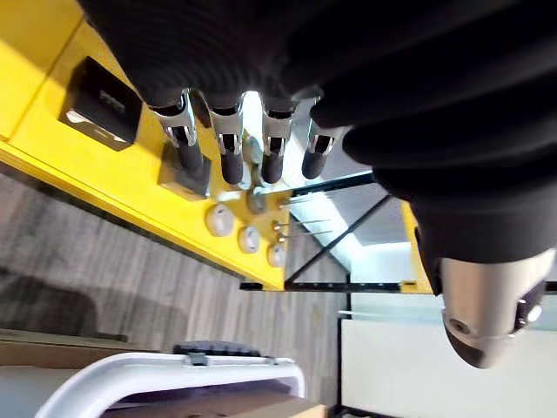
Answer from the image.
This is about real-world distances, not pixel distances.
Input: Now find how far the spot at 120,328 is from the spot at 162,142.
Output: 46.5 cm
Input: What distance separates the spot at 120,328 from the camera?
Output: 65.4 cm
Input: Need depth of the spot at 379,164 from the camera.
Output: 7.5 cm
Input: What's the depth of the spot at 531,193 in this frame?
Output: 6.1 cm
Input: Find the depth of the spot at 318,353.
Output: 168.7 cm
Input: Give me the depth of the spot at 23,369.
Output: 24.2 cm
